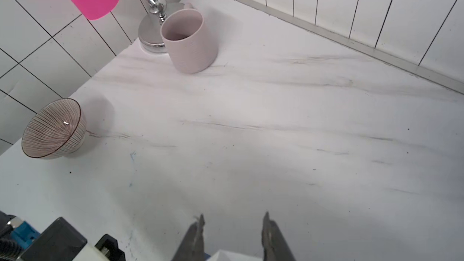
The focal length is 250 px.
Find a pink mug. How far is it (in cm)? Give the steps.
Pixel: (189, 40)
Endpoints: (167, 51), (209, 28)
Size in the image = √((209 − 167)² + (51 − 28)²) = 48 px
Actual size ≈ 9.2 cm
Depth = focal length × actual size ÷ size in the image = 250 × 9.2 ÷ 48 = 47.9 cm
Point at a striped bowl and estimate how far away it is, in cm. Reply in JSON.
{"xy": [53, 136], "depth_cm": 49.2}
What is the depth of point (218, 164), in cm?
41.2
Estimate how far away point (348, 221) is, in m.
0.333
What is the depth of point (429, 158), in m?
0.355
